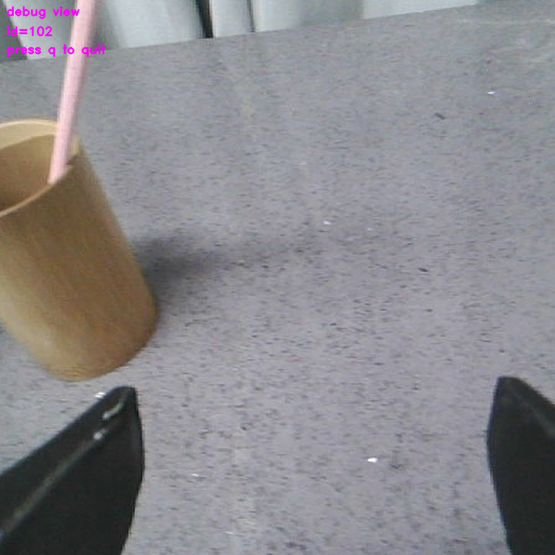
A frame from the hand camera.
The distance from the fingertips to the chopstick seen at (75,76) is 8.1 inches.
